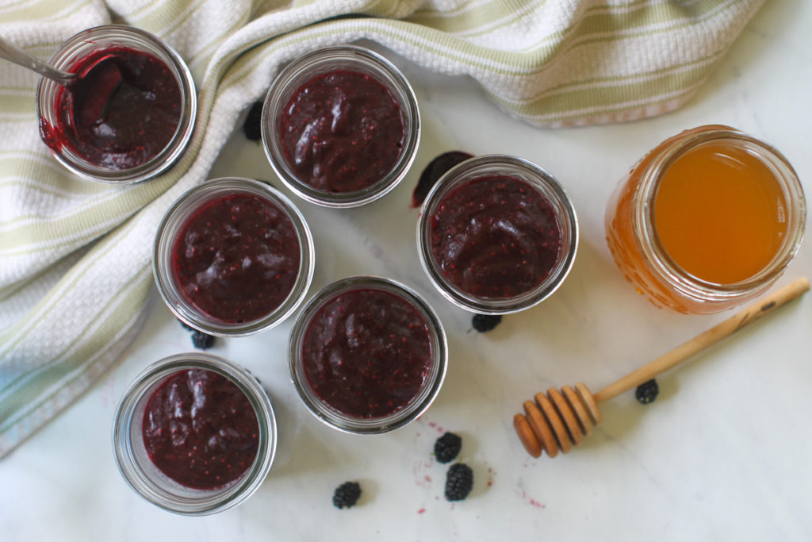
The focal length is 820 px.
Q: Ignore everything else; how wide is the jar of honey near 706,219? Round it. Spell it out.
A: eight centimetres
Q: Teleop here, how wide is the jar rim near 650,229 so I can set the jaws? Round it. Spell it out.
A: seven centimetres
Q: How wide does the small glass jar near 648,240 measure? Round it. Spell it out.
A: eight centimetres
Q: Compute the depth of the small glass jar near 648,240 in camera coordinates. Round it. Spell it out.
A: thirty-four centimetres
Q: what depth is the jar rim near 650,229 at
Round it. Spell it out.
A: thirty-four centimetres
